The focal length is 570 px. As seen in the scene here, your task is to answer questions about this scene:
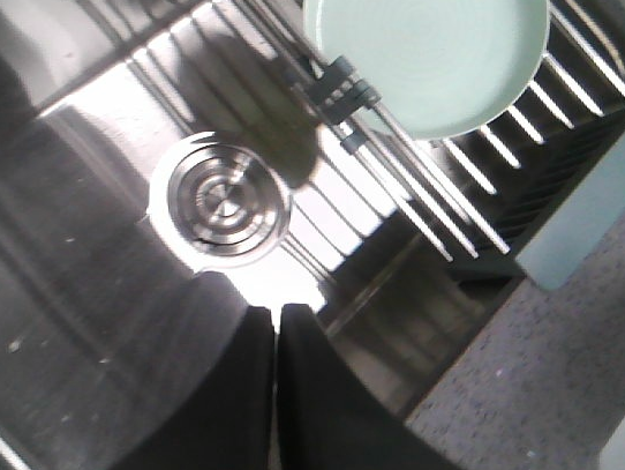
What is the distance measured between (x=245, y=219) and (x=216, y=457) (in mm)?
487

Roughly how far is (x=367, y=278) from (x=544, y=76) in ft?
0.804

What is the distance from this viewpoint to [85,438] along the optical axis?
468mm

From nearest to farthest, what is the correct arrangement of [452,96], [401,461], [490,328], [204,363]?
[401,461], [490,328], [452,96], [204,363]

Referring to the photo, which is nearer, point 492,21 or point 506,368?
point 506,368

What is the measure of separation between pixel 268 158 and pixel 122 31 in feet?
0.583

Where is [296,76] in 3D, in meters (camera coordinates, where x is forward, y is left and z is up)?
(0.412, 0.011, 0.116)

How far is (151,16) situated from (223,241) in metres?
0.215

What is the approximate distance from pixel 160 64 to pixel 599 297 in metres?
0.410

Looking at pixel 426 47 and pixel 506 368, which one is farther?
pixel 426 47

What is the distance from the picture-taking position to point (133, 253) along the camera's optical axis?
0.507 metres

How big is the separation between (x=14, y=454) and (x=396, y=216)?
1.295 feet

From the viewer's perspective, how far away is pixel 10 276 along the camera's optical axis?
0.466 metres

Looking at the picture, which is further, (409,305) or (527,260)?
(409,305)

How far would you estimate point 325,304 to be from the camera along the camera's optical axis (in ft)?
1.834

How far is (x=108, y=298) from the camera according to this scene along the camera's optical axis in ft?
1.620

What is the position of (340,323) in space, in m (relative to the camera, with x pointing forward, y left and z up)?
(0.553, -0.027, -0.085)

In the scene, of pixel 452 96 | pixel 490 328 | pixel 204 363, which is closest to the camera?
pixel 490 328

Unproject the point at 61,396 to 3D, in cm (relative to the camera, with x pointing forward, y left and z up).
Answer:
(46.7, 20.6, -13.3)

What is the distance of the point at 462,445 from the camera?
35.9 centimetres

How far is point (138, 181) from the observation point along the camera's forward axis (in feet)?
1.691

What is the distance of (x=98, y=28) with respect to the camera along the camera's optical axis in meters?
0.443

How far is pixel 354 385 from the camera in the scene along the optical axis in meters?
0.087
